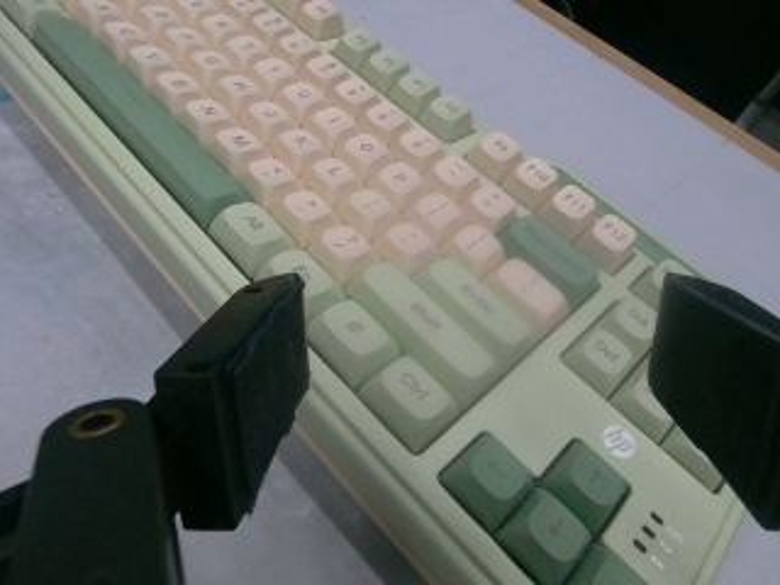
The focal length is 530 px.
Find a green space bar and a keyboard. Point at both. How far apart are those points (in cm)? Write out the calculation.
Green space bar: pixel (166, 149), depth ≈ 17.1 cm
Keyboard: pixel (279, 152), depth ≈ 18.8 cm
Offset in the image plane ≈ 3.2 cm
Depth offset = 18.8 - 17.1 = 1.7 cm
Total distance = √(offset in the image plane² + depth offset²) = √(3.2² + 1.7²) = 3.6 cm
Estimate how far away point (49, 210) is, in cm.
17.6
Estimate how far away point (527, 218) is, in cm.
19.1
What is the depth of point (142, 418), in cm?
6.6
